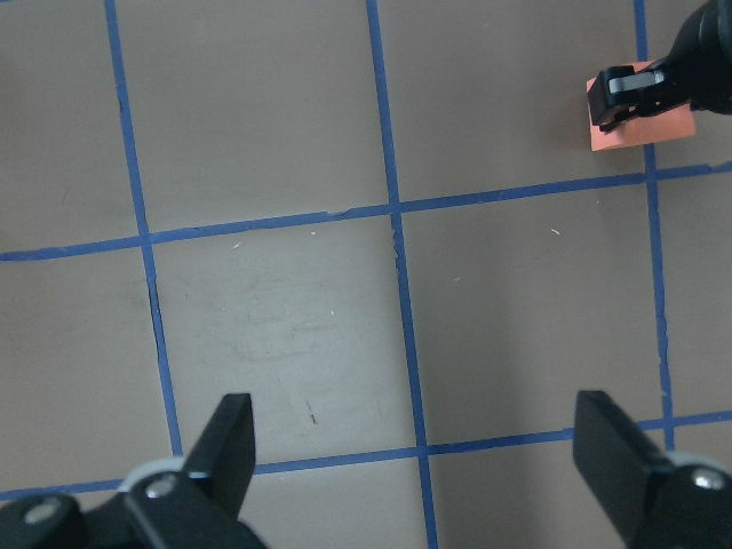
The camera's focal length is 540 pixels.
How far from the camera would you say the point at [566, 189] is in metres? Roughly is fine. 0.50 m
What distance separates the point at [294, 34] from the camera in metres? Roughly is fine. 0.49 m
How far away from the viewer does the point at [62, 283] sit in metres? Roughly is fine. 0.52 m
